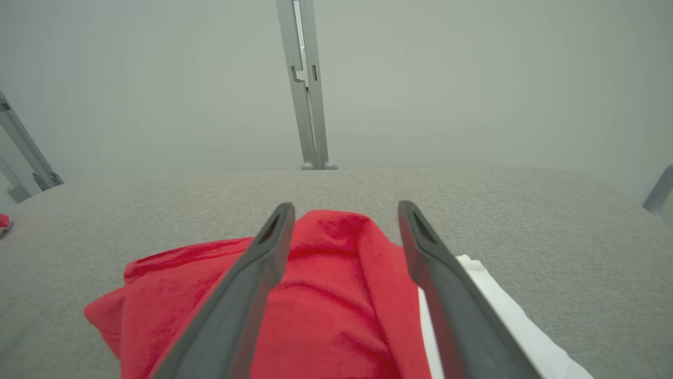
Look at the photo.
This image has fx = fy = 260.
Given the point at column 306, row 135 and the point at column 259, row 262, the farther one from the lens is the point at column 306, row 135.
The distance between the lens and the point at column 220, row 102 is 70.3 cm.
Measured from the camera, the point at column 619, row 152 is 64.7 cm away.
